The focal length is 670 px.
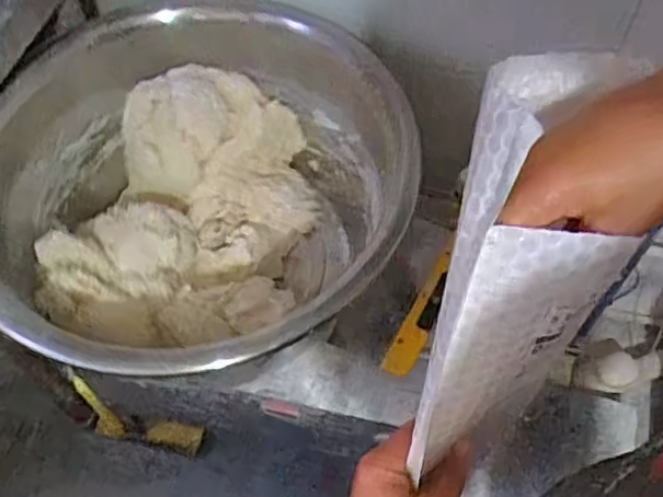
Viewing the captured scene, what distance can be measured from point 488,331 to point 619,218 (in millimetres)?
76

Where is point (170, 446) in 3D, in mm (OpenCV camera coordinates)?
(-306, 376, 1281)

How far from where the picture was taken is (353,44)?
90.7 centimetres

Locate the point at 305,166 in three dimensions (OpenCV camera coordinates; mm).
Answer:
(-44, -136, 1123)

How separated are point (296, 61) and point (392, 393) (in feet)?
1.610

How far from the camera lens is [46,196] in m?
1.016

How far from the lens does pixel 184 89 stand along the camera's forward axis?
985 millimetres

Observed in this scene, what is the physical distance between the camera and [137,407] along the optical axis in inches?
48.53

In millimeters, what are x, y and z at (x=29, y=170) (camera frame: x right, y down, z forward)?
(-437, -113, 974)

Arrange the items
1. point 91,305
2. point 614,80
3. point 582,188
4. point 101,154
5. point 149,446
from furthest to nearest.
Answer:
point 149,446, point 101,154, point 91,305, point 614,80, point 582,188

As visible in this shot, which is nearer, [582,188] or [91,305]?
[582,188]

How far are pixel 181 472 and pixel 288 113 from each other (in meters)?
0.717

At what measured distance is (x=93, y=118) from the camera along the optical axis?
1003mm

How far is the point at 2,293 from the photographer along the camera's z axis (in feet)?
2.821

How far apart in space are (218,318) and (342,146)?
0.343m

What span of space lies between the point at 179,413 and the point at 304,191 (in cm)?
46.0

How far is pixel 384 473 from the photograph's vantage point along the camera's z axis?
360 millimetres

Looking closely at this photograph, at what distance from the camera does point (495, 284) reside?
0.294 m

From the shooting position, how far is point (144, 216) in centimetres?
90.6

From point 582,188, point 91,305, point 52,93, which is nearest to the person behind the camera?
point 582,188

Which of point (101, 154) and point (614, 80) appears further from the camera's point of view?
point (101, 154)

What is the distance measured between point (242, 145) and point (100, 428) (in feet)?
2.152
